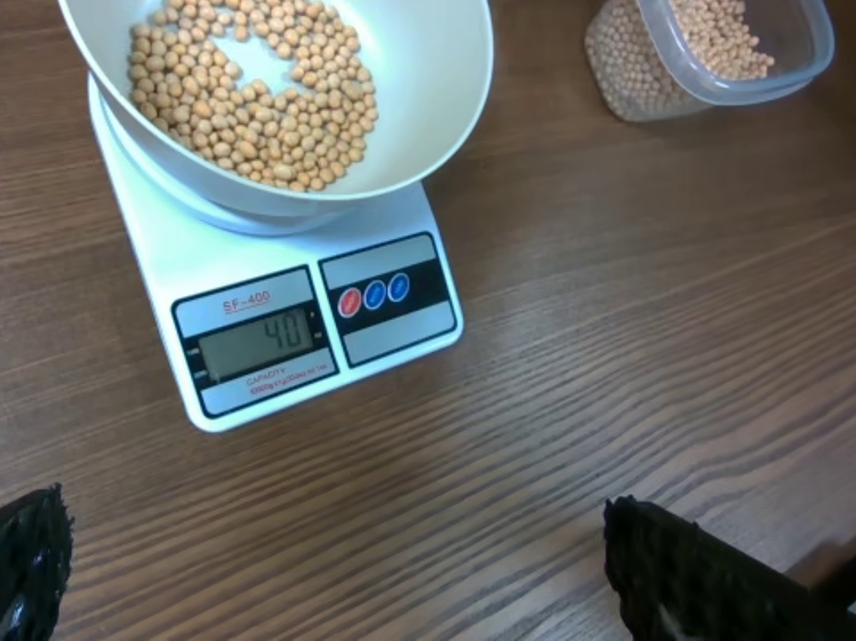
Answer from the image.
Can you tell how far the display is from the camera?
Roughly 269 millimeters

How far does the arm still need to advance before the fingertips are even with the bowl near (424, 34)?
Roughly 230 millimeters

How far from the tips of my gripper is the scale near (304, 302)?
Roughly 191 millimeters

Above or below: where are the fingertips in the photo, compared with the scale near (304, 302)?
Below

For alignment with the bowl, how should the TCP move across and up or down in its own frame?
34 millimeters to the right; 74 millimeters up

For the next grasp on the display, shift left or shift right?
Left

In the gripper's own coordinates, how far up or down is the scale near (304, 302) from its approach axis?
43 millimeters down

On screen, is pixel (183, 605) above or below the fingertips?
Below

